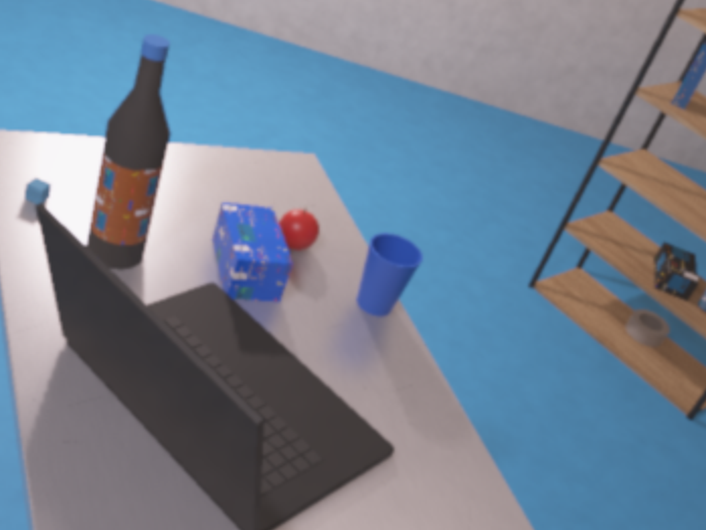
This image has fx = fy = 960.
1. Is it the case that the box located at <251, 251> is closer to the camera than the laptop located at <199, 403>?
no
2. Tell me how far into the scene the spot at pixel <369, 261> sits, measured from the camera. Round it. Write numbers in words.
one hundred twenty-seven centimetres
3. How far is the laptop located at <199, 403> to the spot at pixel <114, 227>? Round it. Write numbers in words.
thirty-nine centimetres
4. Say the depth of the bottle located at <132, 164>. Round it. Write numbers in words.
one hundred thirteen centimetres
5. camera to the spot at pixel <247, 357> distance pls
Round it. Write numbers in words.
one hundred fifteen centimetres
